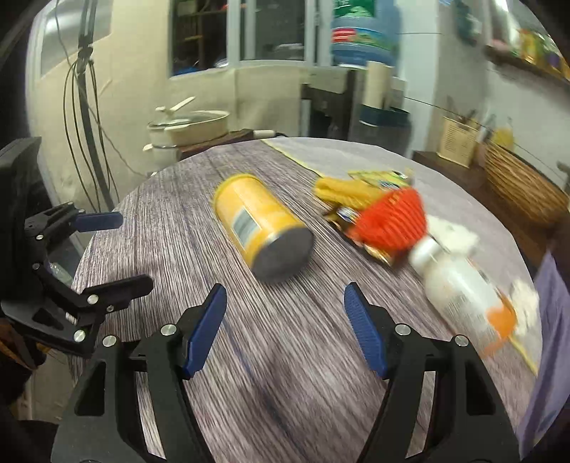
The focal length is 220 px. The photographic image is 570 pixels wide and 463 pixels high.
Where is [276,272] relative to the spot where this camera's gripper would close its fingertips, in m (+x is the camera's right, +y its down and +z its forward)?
(-0.009, 0.004, 0.078)

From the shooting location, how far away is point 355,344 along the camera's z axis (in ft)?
0.55

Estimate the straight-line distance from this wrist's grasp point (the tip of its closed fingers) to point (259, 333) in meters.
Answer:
0.07

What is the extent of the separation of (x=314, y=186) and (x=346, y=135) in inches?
19.46

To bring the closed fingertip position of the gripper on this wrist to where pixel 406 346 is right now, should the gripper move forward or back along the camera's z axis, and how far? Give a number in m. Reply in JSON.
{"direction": "back", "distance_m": 0.066}

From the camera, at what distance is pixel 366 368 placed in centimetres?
14.8

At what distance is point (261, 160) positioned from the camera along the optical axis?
459 mm

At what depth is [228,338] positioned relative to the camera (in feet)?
0.56

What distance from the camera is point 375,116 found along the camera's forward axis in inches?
24.53

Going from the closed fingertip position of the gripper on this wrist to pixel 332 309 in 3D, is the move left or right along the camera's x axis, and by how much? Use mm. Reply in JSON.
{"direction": "right", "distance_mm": 44}

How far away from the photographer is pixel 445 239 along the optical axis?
25.5 centimetres

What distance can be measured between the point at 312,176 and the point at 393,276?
0.24 meters

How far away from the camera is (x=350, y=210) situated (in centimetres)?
29.2

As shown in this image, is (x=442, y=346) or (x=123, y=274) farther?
(x=123, y=274)

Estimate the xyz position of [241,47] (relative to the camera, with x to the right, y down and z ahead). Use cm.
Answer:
(-19.9, -83.0, 72.3)

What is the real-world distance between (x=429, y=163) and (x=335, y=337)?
26.68 inches

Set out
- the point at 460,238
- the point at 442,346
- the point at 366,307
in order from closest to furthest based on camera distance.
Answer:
1. the point at 442,346
2. the point at 366,307
3. the point at 460,238

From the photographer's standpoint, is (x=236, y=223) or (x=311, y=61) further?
(x=311, y=61)

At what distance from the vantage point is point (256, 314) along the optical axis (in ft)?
0.62

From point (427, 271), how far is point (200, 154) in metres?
0.53

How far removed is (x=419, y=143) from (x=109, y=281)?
0.96m

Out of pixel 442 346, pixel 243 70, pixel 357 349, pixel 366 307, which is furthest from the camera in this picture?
pixel 243 70

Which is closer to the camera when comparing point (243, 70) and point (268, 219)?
point (268, 219)

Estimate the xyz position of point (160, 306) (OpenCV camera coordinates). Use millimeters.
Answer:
(-126, 78, 187)

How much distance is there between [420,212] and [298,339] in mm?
183

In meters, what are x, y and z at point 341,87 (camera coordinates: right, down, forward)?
(0.195, -0.498, 0.627)

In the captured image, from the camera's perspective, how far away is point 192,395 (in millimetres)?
125
